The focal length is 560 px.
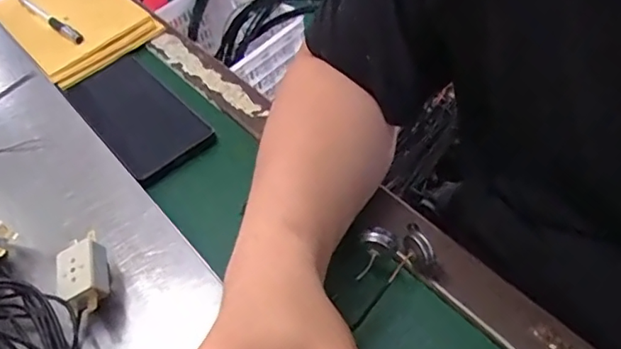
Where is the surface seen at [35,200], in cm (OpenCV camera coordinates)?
(-21.9, 2.1, 44.9)

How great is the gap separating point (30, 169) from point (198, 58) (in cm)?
19.4

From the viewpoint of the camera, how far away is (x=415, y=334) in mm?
353

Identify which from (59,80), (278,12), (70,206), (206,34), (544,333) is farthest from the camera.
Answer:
(206,34)

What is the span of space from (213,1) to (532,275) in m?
1.51

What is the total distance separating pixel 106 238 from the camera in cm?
41.3

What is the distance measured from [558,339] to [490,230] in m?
0.09

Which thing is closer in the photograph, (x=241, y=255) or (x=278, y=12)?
(x=241, y=255)

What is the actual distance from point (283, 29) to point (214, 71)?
925mm

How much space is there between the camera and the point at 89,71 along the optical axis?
58.9 centimetres

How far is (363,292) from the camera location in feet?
1.14

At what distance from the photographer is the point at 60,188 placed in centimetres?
44.6

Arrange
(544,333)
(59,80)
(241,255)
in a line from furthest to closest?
1. (59,80)
2. (544,333)
3. (241,255)

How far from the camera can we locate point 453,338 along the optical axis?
349mm

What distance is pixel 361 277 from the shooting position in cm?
35.1

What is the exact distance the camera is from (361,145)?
0.38 meters

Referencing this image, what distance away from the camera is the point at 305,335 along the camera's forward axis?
0.22 metres

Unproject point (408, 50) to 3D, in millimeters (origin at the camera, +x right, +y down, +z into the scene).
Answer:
(61, -78, 352)

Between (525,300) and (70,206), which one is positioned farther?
(70,206)

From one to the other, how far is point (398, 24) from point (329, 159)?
0.307 ft

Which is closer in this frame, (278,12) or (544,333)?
(544,333)

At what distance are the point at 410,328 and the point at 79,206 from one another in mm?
266

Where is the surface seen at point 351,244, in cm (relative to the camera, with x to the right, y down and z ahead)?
(2.6, 4.4, 35.5)
